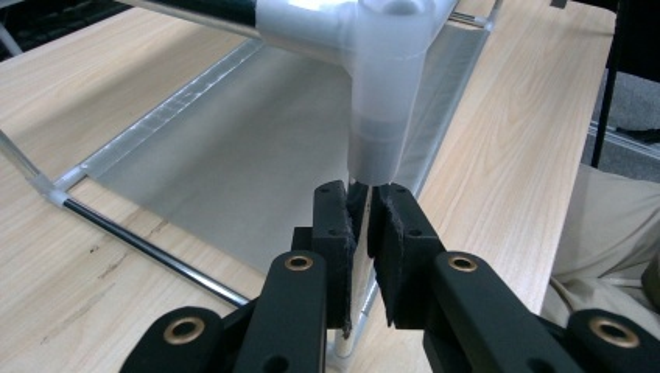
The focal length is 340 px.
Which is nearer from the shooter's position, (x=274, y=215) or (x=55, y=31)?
(x=274, y=215)

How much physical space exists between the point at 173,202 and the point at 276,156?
3.80 inches

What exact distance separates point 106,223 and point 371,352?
0.729ft

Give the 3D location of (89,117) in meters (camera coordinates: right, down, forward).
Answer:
(-0.247, -0.071, 0.343)

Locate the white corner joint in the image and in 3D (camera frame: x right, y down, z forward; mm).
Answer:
[385, 86], at (12, -22, 72)

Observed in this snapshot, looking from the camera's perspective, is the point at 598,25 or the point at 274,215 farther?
the point at 598,25

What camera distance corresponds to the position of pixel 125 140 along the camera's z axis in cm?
32.2

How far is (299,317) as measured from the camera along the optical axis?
0.184ft

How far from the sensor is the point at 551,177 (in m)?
0.305

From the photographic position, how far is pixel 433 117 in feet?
1.155

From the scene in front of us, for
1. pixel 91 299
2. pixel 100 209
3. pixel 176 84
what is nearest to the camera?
pixel 91 299

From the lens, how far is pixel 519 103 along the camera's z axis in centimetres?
37.0

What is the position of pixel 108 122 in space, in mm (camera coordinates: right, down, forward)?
(-225, -66, 340)

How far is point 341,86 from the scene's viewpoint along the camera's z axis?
38.2 cm

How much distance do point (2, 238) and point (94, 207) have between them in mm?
63

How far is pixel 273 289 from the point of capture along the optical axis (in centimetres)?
6.3

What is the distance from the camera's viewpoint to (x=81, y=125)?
0.335m

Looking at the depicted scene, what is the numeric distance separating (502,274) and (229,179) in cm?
23.1
